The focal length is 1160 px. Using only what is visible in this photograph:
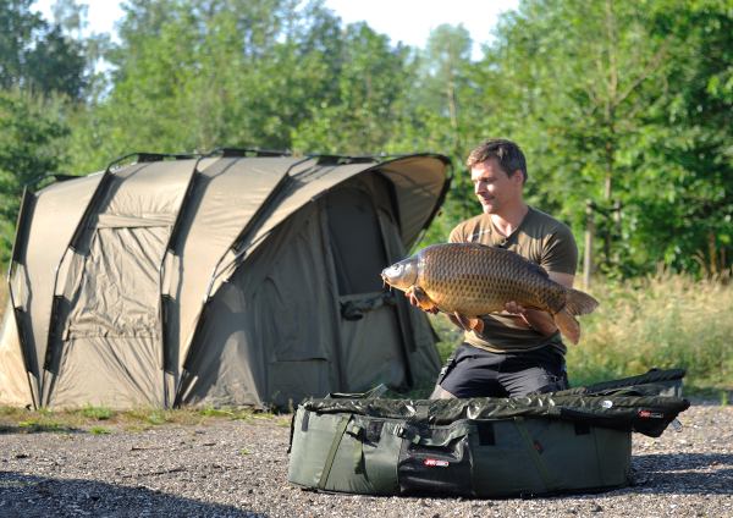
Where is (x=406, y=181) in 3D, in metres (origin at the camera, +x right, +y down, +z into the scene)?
(0.40, -0.79, 11.80)

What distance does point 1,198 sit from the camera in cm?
1888

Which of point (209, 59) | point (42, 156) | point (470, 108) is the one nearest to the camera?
point (42, 156)

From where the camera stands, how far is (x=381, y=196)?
1173 cm

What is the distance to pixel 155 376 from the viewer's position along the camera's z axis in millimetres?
10195

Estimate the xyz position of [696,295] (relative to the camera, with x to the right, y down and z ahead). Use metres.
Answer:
(3.96, 0.43, 13.95)

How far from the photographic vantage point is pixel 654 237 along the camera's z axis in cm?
1698

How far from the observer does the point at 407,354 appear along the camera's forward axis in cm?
1153

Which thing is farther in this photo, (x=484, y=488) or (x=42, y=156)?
(x=42, y=156)

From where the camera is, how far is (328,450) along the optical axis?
5.95 m

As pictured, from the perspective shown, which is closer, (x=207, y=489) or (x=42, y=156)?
(x=207, y=489)

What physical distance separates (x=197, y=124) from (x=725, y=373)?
2143cm

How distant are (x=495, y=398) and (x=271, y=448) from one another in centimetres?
245

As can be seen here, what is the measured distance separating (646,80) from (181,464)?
11662mm

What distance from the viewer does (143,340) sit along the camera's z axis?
404 inches

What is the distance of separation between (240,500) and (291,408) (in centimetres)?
400

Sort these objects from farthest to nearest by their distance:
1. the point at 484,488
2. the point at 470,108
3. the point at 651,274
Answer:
1. the point at 470,108
2. the point at 651,274
3. the point at 484,488

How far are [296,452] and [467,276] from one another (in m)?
1.36

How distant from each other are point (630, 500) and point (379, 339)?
579cm

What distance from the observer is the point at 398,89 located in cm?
3925

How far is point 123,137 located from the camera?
32.4m

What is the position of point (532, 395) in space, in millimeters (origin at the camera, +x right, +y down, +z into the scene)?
(852, 701, 5992)

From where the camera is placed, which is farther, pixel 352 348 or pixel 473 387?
pixel 352 348
